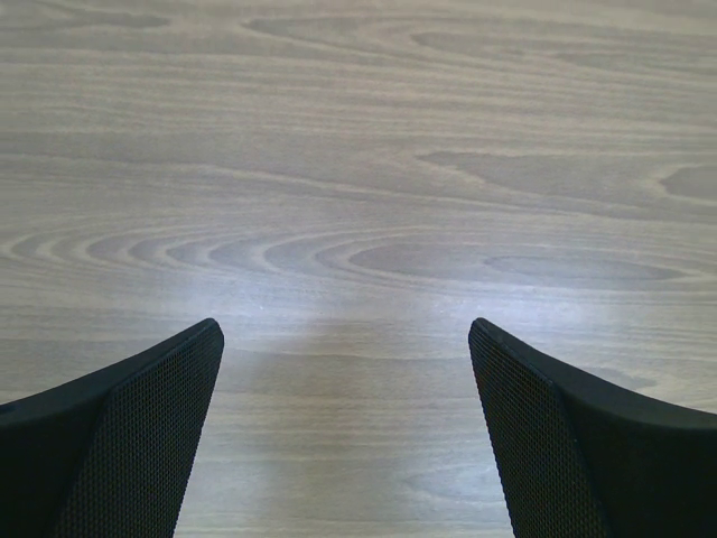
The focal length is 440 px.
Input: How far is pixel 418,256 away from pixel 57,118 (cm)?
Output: roughly 25.9 centimeters
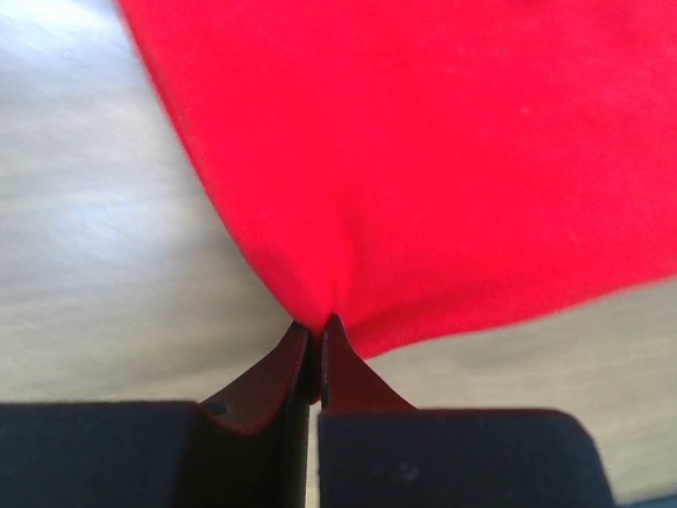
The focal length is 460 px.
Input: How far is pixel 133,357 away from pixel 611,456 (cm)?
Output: roughly 23.4 centimeters
